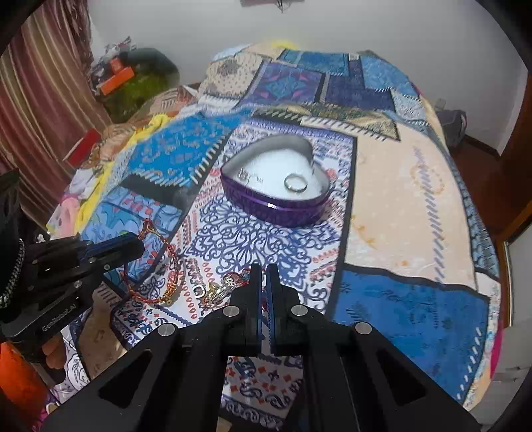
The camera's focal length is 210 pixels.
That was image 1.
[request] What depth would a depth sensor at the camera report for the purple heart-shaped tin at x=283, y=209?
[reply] ~0.166 m.
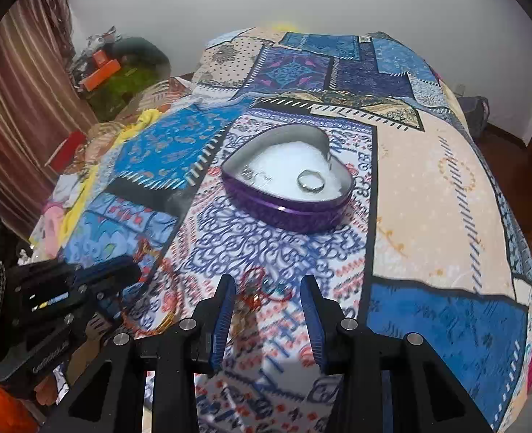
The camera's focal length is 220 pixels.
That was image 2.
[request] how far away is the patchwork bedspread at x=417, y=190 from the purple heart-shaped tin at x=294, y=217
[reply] ~0.131 m.
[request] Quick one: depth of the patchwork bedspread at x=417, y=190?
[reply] ~0.178 m.
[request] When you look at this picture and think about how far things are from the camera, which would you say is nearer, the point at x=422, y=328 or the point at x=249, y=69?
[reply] The point at x=422, y=328.
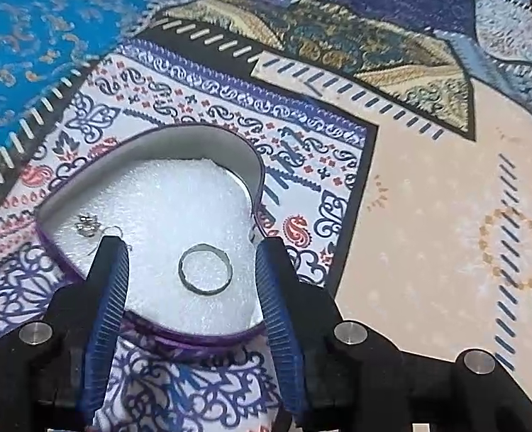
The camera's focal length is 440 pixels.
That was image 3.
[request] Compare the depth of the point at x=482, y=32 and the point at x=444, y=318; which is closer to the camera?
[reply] The point at x=444, y=318.
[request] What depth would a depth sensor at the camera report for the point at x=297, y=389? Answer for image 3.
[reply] ~0.077 m.
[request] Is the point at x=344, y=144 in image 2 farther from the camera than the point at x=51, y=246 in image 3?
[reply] Yes.
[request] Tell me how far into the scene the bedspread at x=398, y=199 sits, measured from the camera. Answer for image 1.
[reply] ~0.185 m.
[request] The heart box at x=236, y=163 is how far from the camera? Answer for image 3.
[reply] ~0.200 m.
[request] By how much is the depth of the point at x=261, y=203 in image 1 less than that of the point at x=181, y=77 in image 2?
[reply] 0.681 m.
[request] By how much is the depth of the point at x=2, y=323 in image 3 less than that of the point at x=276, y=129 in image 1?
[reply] 0.113 m.
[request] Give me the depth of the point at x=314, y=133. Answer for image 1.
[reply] ~0.258 m.
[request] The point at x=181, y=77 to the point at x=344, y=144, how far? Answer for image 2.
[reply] ~0.974 m.
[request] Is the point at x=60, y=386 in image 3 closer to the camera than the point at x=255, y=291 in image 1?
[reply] Yes.
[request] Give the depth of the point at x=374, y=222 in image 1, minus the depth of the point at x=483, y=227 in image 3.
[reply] -0.066 m.
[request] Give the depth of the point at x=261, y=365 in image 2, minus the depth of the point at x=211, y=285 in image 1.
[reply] -0.049 m.
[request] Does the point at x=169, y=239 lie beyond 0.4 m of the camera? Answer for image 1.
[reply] No.
